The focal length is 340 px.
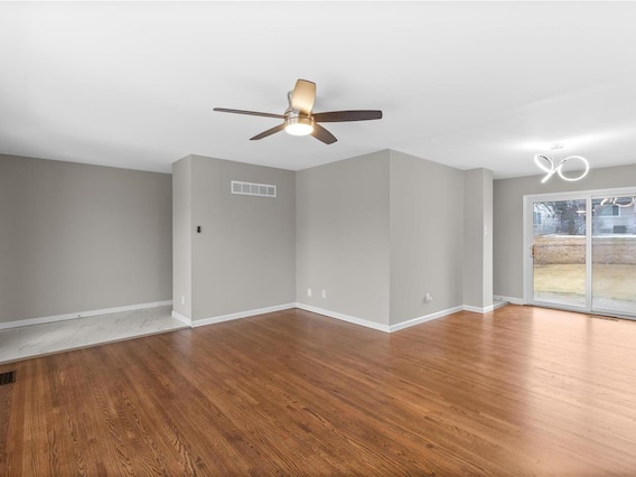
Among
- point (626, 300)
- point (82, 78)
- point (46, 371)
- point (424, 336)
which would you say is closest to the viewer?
point (82, 78)

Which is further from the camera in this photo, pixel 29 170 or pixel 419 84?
pixel 29 170

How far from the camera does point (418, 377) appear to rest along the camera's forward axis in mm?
3202

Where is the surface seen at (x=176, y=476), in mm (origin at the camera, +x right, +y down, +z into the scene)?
(-791, 1330, 1928)

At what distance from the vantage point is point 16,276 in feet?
16.4

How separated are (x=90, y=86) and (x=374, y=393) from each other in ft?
11.0

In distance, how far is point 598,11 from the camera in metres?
1.75

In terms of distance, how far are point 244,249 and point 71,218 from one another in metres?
2.75

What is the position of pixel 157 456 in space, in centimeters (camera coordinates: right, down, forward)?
(-98, 133, 211)

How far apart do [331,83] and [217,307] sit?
379 cm

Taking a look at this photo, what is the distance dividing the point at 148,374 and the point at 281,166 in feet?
12.1

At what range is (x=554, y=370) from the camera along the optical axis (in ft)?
11.0

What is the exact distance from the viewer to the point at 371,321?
487 cm

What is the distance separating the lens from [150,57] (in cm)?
224

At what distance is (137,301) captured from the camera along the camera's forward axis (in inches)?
239

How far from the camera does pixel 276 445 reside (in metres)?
2.20

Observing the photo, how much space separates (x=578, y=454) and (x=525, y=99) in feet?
8.60

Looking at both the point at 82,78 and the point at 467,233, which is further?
the point at 467,233

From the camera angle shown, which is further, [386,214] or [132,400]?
[386,214]

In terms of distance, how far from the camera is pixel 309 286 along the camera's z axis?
5956 millimetres

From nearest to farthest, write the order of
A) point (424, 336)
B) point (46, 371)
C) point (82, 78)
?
1. point (82, 78)
2. point (46, 371)
3. point (424, 336)

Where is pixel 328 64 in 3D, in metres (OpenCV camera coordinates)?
(0.07, -1.17, 2.31)

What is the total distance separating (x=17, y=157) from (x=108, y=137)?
2.09 m
